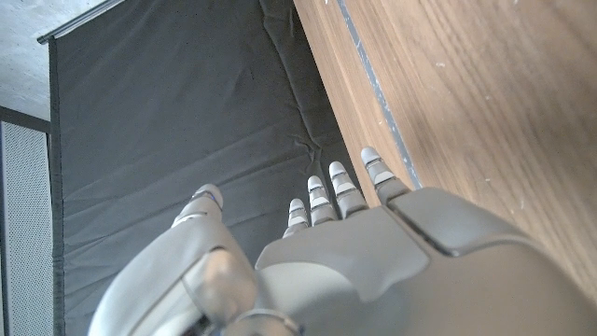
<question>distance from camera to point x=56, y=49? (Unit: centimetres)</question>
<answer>Roughly 74.9 cm.</answer>
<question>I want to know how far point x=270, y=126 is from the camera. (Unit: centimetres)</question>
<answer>55.1 cm, roughly.</answer>
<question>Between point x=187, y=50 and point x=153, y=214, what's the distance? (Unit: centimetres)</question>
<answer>I get 46.4 cm.</answer>
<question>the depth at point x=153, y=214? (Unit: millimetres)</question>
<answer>Point x=153, y=214 sits about 549 mm away.</answer>
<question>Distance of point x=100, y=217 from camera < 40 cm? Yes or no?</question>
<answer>No.</answer>
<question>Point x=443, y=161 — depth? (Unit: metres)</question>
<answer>Approximately 0.186 m.</answer>
